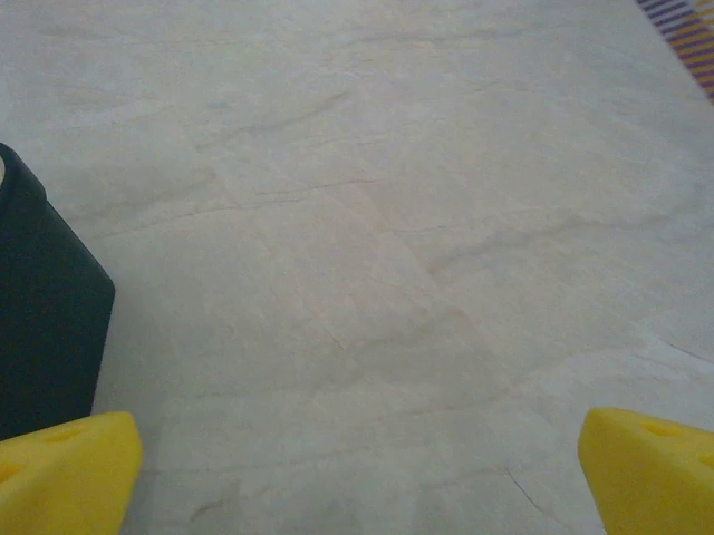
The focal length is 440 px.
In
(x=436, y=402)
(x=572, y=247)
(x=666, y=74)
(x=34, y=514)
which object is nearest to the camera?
(x=34, y=514)

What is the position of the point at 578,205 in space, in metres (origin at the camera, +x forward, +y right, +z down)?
(0.231, 0.120, -0.034)

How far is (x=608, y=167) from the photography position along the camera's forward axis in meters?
0.247

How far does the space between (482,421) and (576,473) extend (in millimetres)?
38

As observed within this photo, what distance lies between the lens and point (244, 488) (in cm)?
15.2

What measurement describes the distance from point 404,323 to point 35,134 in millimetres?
215

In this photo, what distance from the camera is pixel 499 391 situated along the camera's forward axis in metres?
0.176

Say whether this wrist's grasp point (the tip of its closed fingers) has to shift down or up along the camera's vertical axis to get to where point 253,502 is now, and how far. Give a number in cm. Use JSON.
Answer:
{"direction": "down", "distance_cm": 4.5}

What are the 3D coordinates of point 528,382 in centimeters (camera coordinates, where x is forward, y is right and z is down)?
(17.9, 7.2, 4.7)

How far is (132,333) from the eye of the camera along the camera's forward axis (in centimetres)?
17.8

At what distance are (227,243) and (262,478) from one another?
4.02 inches

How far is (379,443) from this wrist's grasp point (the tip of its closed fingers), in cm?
7.7

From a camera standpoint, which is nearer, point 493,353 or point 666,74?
point 493,353

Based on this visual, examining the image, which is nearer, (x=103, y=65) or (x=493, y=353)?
(x=493, y=353)

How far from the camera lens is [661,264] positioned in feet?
0.704

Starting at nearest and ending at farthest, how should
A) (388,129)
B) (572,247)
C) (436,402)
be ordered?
(436,402) → (572,247) → (388,129)

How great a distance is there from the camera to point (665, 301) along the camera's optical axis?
204 mm

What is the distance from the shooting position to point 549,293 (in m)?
0.202

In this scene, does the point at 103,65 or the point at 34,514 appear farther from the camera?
the point at 103,65

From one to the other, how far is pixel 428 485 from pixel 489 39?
28.8 cm

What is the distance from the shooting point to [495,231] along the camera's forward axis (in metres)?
0.218

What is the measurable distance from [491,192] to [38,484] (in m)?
0.218

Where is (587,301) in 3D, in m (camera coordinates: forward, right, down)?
(0.201, 0.108, 0.015)

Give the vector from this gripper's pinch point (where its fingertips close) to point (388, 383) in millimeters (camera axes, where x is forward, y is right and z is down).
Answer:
(82, 13, 11)

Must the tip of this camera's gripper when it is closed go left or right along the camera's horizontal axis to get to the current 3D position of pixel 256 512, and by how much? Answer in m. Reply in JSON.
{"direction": "left", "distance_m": 0.034}

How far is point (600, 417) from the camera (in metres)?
0.086

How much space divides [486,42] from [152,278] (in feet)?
0.870
